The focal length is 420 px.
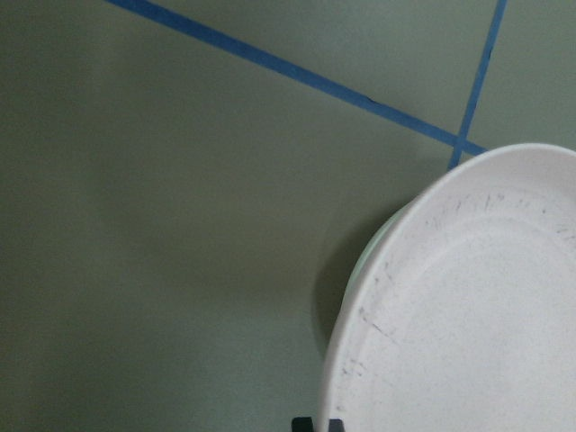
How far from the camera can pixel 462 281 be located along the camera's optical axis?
0.676 ft

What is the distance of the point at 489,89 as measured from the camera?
1.206 ft

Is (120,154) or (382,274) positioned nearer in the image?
(382,274)

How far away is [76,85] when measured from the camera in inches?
9.91

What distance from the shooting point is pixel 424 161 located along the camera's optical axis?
35.3cm

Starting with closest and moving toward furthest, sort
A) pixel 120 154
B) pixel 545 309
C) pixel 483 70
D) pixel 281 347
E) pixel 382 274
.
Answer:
pixel 382 274, pixel 545 309, pixel 120 154, pixel 281 347, pixel 483 70

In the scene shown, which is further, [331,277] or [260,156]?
[331,277]

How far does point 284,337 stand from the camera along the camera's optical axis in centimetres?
32.8

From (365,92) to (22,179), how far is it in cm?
24.2

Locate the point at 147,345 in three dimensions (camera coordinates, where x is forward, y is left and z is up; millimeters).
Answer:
(291, 98, -88)

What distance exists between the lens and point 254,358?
1.054 ft

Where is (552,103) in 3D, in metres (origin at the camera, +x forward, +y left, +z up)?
(0.399, -0.252, 0.111)

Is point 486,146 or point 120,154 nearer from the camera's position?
point 120,154

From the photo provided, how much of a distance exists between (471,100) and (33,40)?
0.329 metres

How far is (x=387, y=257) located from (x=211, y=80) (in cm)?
17.9

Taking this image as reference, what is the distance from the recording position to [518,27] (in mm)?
370

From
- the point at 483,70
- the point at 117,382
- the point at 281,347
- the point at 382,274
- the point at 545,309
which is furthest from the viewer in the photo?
the point at 483,70

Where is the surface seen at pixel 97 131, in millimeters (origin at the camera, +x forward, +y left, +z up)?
(260, 119, 54)

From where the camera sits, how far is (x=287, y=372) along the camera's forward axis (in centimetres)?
33.4

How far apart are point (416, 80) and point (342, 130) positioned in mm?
78

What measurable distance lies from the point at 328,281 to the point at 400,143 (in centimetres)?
12.6

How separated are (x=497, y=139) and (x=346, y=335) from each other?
30.4 cm

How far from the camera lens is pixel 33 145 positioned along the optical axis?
249 mm
